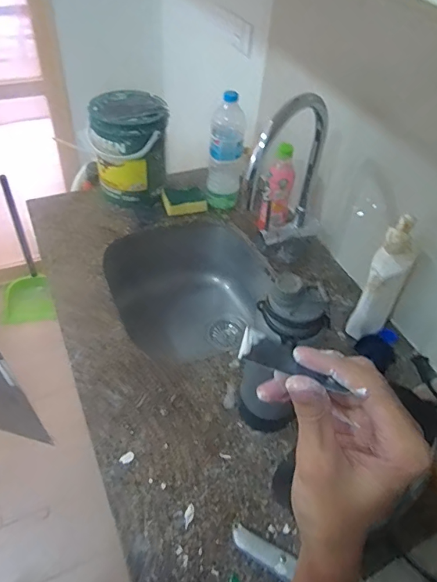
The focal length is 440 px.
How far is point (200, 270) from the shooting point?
3.820ft

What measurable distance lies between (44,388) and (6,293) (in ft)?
1.892

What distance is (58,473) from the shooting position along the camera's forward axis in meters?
1.458

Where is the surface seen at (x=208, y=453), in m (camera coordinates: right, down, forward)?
(-0.015, 0.246, 0.670)

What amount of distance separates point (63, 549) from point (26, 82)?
1.522 m

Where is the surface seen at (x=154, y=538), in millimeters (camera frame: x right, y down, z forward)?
(-85, 327, 583)

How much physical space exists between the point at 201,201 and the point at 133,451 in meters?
0.615

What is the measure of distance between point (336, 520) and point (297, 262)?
0.751 m

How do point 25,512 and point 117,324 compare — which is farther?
point 25,512

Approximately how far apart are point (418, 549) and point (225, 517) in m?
0.262

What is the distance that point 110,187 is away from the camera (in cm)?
105.2

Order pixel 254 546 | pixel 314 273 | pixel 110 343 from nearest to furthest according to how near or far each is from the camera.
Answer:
pixel 254 546 < pixel 110 343 < pixel 314 273

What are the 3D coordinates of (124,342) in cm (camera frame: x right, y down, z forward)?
(-17.1, 9.4, 80.0)

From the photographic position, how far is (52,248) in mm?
939

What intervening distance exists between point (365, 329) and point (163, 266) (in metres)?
0.549

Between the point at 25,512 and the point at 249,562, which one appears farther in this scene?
the point at 25,512

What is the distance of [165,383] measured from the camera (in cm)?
75.0

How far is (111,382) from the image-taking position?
740 mm

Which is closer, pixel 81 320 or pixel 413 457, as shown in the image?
pixel 413 457

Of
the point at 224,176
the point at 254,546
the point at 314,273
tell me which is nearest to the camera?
the point at 254,546

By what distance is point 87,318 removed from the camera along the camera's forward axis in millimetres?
830

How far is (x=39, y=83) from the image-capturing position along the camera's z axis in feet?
5.064

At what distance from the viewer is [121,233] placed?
1016mm
